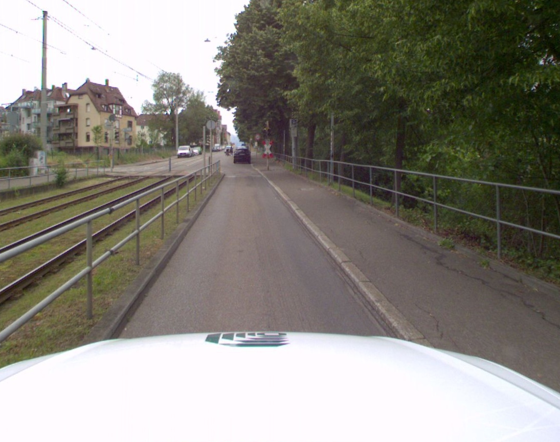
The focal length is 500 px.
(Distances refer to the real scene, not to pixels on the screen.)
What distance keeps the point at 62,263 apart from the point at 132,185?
17.4m

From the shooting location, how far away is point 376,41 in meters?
12.0

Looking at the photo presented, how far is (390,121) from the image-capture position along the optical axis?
1303cm

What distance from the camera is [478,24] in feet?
16.1

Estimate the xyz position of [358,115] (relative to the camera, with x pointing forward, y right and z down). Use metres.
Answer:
(12.92, 2.02, -2.73)

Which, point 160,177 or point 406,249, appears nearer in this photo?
point 406,249

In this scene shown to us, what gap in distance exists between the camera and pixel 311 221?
1040 cm

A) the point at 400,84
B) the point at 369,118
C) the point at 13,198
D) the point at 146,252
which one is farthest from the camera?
the point at 13,198

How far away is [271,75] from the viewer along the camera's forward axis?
24560 mm

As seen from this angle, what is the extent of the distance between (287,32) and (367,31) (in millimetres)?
3300

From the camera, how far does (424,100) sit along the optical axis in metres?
5.80

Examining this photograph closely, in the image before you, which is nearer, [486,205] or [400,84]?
[400,84]

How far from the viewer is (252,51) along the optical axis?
24699mm

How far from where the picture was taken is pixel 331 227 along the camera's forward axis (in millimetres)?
9525

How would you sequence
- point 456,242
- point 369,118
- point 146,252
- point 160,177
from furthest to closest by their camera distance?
1. point 160,177
2. point 369,118
3. point 456,242
4. point 146,252

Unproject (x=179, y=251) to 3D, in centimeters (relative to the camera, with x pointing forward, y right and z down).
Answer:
(758, -155, 44)

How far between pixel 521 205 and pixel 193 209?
699 cm

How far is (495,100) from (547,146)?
3.39ft

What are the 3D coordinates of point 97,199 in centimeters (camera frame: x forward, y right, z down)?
(2013, -762, -90)

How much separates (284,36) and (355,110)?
10.5 feet

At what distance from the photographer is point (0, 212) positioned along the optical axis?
15.9 metres

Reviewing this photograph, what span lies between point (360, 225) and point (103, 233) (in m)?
6.60

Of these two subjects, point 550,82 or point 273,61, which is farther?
point 273,61
